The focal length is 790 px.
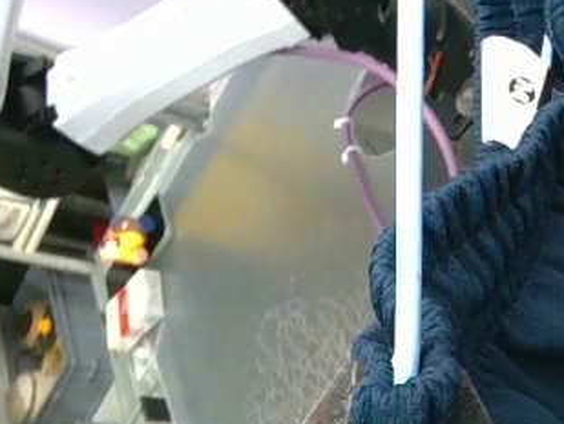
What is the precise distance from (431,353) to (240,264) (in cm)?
67.3

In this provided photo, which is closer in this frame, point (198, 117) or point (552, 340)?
point (552, 340)

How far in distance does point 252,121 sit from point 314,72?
0.107m

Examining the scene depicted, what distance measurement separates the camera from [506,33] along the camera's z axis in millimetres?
225

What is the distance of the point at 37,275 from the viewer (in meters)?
3.159

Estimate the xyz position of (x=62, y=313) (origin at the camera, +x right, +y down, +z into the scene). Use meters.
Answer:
(-0.726, 0.351, 2.869)

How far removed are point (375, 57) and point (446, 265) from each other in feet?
1.547

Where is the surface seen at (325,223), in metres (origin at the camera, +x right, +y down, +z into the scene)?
(0.039, 0.010, 0.682)

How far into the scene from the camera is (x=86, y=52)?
2.000 feet

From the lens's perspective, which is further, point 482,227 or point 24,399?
point 24,399

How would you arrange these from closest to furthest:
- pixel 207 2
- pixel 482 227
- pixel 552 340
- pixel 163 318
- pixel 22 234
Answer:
pixel 482 227 < pixel 552 340 < pixel 207 2 < pixel 163 318 < pixel 22 234

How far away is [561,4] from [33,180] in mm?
475

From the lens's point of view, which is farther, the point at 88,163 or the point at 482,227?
the point at 88,163

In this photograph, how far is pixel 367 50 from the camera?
1.932 feet

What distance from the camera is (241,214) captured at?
0.807 m

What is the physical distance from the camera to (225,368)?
767mm

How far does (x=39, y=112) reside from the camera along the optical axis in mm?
604

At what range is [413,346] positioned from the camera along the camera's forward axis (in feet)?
0.373

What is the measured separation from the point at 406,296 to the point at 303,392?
1.799 feet

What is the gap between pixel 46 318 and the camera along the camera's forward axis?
2.996 meters

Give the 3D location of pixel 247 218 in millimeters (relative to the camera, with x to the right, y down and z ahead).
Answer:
(-30, 7, 796)

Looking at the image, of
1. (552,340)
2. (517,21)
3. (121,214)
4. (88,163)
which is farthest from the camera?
(121,214)

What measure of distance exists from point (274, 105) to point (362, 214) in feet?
0.678
